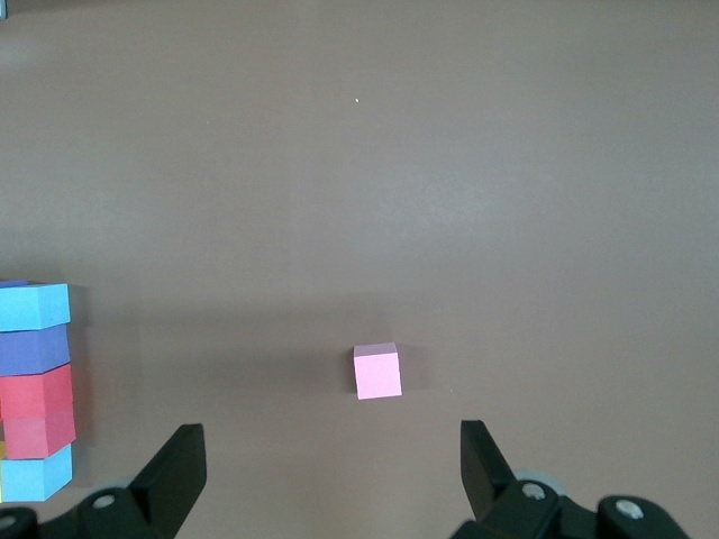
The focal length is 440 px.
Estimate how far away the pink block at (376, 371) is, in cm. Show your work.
Actual size ≈ 7.1 cm
Edge pixels: (374, 345), (379, 396)
Size in the image = √((379 − 374)² + (396 − 345)²) = 51 px
Distance from the camera = focal length × actual size / size in the image = 440 × 7.1 / 51 = 61.3 cm
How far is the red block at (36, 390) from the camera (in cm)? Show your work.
Actual size ≈ 5.8 cm
Edge pixels: (33, 375), (41, 416)
Size in the image = √((41 − 33)² + (416 − 375)²) = 42 px
Distance from the camera = focal length × actual size / size in the image = 440 × 5.8 / 42 = 60.8 cm
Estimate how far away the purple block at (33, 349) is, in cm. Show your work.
Actual size ≈ 5.8 cm
Edge pixels: (32, 331), (35, 373)
Size in the image = √((35 − 32)² + (373 − 331)²) = 42 px
Distance from the camera = focal length × actual size / size in the image = 440 × 5.8 / 42 = 60.8 cm
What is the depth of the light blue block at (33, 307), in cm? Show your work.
Actual size ≈ 6.0 cm
Edge pixels: (32, 285), (35, 329)
Size in the image = √((35 − 32)² + (329 − 285)²) = 44 px
Distance from the camera = focal length × actual size / size in the image = 440 × 6.0 / 44 = 60.0 cm
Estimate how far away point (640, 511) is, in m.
0.09
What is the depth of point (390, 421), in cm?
65.8
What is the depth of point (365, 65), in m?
0.62
